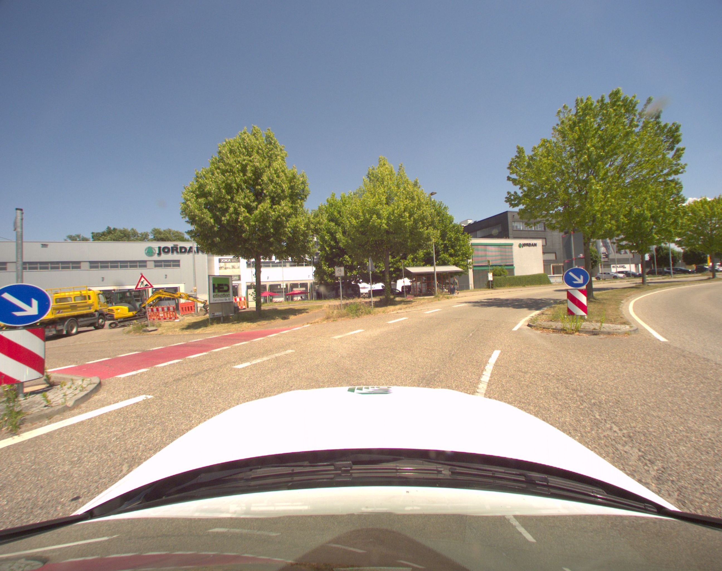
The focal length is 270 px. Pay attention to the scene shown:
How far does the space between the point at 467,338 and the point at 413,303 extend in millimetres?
10490

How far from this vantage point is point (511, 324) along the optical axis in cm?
891

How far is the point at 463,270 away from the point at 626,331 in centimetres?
2381

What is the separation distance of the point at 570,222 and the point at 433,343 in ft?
41.2

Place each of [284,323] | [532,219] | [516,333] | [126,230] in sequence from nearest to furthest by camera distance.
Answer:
[516,333] < [284,323] < [532,219] < [126,230]

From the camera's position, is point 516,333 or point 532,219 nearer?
point 516,333

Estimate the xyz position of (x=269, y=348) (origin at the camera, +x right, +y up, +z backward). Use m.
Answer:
(-2.51, -1.66, -7.02)

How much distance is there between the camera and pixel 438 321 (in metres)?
10.2

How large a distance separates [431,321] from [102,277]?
49.1 m

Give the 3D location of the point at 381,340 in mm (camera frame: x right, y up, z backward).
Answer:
(407, -1500, -7267)

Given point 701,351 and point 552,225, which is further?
point 552,225

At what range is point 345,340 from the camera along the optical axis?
745cm

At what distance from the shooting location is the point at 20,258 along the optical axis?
35849mm

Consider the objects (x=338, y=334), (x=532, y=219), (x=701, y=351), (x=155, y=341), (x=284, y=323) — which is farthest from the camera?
(x=532, y=219)

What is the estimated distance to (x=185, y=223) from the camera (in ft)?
37.7

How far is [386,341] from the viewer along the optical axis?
7.12 m

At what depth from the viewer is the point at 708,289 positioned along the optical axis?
19.1 meters

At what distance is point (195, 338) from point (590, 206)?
16709 mm

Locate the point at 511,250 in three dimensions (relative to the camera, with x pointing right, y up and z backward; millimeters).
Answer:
(21157, 4799, -39198)

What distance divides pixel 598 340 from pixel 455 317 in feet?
16.6

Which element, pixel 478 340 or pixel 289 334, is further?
pixel 289 334

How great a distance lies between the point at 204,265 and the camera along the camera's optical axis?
140 feet

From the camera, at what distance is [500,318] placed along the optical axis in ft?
33.9
